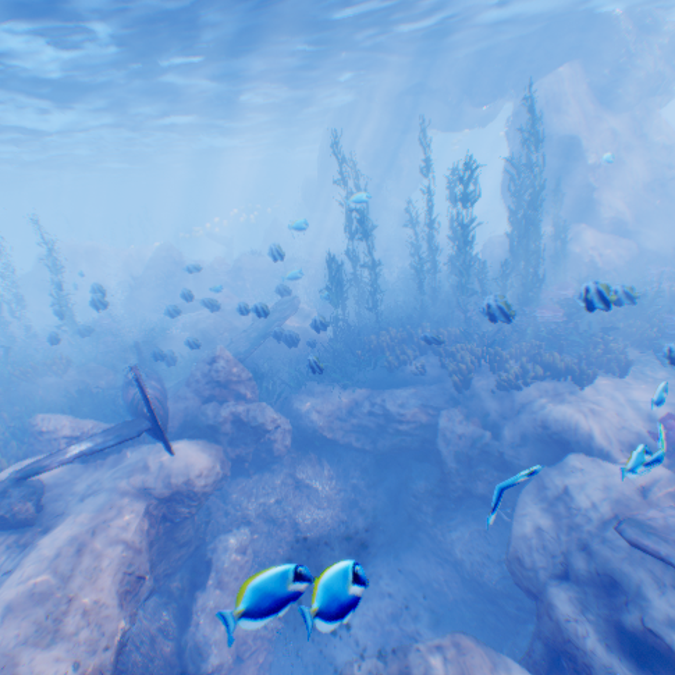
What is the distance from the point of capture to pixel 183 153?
155 ft

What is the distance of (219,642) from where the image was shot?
9588 mm

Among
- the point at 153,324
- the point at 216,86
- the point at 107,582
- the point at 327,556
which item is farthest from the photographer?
the point at 153,324

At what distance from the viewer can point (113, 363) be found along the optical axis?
20163mm

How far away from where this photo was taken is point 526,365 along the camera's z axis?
12.8 m

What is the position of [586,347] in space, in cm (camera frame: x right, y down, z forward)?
(764, 31, 1410)

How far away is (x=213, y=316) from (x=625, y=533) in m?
16.8

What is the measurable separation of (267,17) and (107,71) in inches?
321

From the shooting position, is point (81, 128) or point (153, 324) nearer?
point (153, 324)

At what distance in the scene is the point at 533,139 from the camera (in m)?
15.2

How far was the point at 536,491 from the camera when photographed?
9695mm

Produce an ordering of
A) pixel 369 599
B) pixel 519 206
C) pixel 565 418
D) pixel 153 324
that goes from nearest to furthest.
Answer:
pixel 565 418 < pixel 369 599 < pixel 519 206 < pixel 153 324

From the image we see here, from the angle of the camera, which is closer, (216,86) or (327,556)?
(327,556)

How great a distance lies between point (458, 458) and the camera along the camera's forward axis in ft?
39.9

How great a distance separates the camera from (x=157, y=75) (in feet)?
68.7

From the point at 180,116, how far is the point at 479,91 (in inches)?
755

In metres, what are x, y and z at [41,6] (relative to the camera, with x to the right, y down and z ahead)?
(-8.93, -9.96, 13.03)

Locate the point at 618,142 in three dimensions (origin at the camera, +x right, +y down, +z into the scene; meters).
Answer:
(13.73, -9.55, 22.58)

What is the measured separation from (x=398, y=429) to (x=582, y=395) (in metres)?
4.88

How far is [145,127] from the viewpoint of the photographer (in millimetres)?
31608

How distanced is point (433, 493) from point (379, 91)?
85.9ft

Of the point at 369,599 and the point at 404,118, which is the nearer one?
the point at 369,599

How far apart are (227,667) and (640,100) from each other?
98.0 feet
